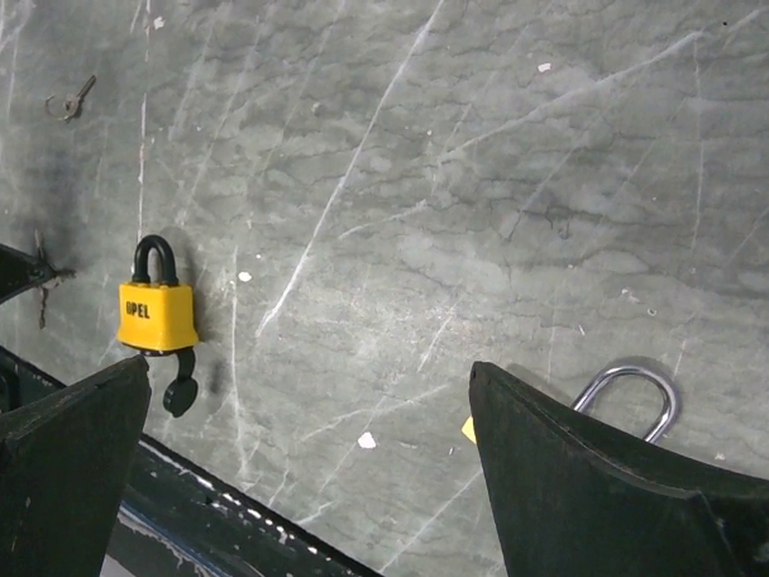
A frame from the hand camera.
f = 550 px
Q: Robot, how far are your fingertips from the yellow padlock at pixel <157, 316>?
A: 173 millimeters
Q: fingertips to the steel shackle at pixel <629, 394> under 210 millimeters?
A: yes
